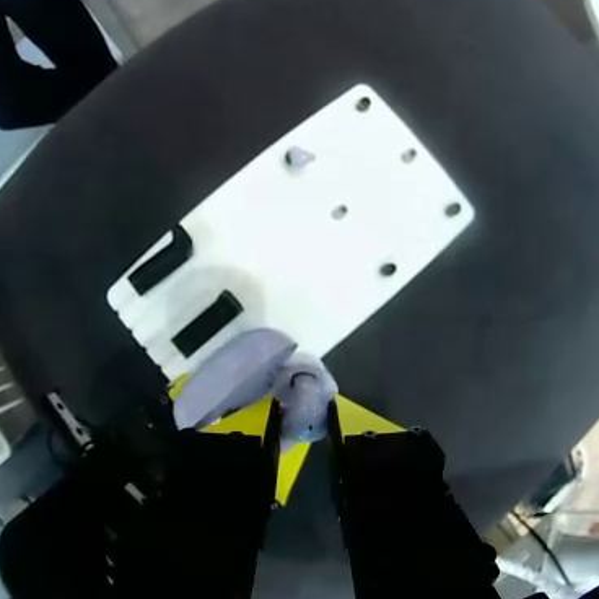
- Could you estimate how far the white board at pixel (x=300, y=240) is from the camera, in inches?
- about 10.6 in
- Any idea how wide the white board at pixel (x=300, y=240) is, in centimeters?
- about 15.7 cm
